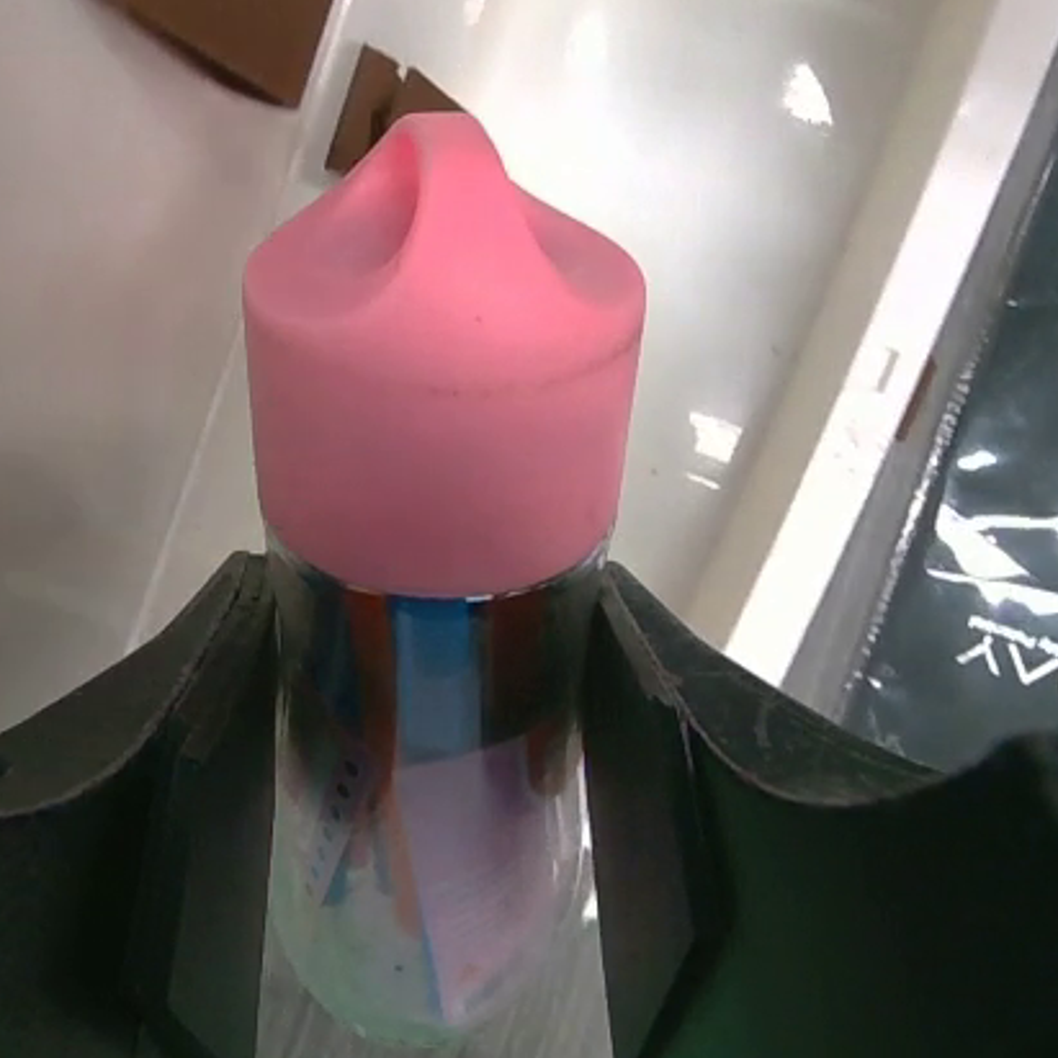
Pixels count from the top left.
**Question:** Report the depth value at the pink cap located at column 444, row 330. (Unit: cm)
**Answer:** 9.2 centimeters.

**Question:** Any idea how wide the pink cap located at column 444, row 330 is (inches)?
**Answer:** 1.5 inches.

